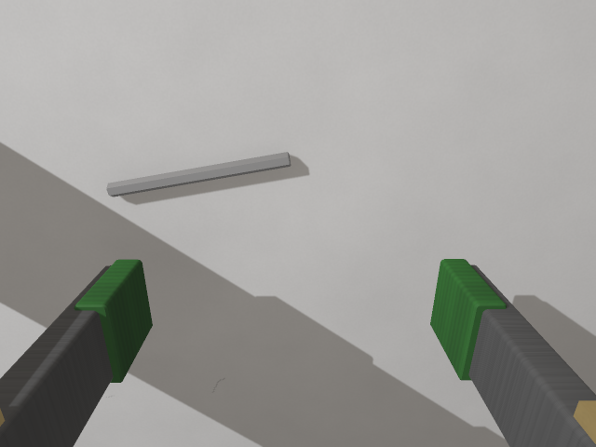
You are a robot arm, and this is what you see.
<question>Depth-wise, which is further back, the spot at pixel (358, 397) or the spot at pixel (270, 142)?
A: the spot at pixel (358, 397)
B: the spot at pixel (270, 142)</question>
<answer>A</answer>
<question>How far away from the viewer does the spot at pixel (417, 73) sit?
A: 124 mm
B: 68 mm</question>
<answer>A</answer>
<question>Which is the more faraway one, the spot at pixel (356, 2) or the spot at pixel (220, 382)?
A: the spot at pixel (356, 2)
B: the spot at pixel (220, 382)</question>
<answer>B</answer>
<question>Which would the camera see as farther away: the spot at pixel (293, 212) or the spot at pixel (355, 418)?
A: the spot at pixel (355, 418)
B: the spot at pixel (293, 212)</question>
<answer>A</answer>
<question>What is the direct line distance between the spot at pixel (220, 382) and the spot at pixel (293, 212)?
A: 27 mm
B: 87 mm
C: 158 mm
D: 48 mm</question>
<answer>B</answer>
